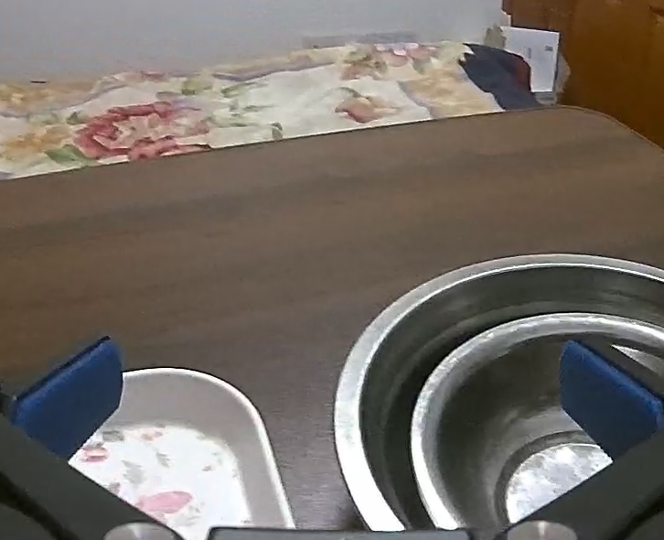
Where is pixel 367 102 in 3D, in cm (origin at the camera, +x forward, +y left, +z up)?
(133.5, -7.0, 33.5)

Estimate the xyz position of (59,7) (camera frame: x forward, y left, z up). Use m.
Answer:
(1.974, 0.899, 0.831)

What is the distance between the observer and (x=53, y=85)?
1436mm

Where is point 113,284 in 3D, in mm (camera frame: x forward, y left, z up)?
(363, 120, -10)

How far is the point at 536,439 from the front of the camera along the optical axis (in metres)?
0.244

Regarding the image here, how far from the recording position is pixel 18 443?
8.1cm

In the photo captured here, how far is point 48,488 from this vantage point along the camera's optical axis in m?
0.072

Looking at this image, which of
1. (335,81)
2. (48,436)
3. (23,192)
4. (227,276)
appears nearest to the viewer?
(48,436)

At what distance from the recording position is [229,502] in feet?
0.746

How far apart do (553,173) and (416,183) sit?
10.3 cm

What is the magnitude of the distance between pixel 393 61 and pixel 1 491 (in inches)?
60.66

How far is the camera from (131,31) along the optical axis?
6.841ft

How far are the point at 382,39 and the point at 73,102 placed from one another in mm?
1324

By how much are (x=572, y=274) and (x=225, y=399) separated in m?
0.137

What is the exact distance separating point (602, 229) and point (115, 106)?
1.168 m

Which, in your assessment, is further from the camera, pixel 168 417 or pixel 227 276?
pixel 227 276

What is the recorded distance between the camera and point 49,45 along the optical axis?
202.7cm

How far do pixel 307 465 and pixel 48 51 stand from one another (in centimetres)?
215.8

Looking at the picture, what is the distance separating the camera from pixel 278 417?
283 millimetres

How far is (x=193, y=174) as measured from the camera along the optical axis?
475mm

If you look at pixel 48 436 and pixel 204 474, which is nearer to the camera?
pixel 48 436

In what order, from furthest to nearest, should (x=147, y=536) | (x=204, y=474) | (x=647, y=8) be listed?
(x=647, y=8)
(x=204, y=474)
(x=147, y=536)

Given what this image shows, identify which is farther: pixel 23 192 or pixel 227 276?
pixel 23 192
